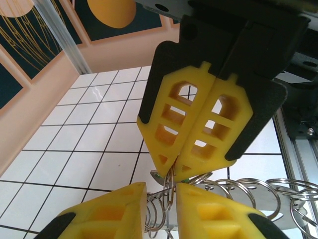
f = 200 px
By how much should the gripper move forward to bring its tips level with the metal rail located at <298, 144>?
Around 252 mm.

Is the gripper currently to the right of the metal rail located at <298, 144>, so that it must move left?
No.

